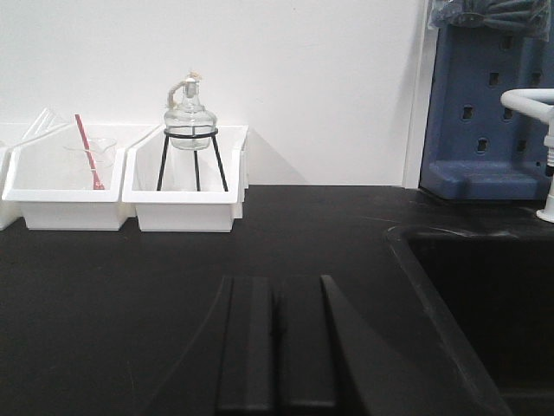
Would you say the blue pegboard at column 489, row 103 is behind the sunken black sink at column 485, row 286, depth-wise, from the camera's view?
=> yes
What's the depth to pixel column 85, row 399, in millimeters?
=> approximately 330 mm
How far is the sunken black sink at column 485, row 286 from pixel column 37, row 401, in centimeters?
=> approximately 48.6 cm
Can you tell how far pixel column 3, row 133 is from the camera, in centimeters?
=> approximately 75.5 cm
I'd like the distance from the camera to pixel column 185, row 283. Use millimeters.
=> approximately 480 mm
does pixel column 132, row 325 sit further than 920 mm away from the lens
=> no
